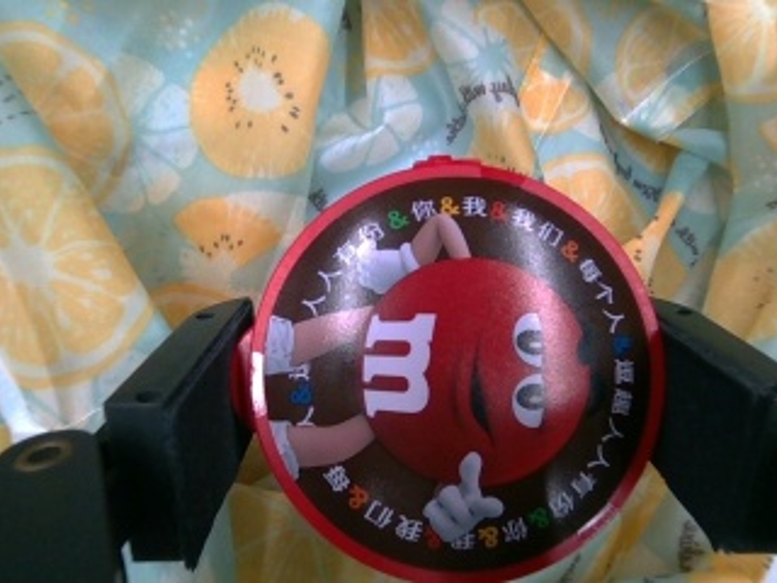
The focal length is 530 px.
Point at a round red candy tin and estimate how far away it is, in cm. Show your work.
Pixel: (460, 377)
Endpoints: (253, 369), (661, 369)
Size in the image = 661 - 253 = 408 px
Actual size ~ 6.2 cm
Depth = focal length * actual size / size in the image = 530 * 6.2 / 408 = 8.1 cm
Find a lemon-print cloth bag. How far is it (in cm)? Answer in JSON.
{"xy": [159, 127], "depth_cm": 14.9}
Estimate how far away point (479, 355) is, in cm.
8.0
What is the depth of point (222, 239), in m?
0.15
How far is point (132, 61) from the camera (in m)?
0.14
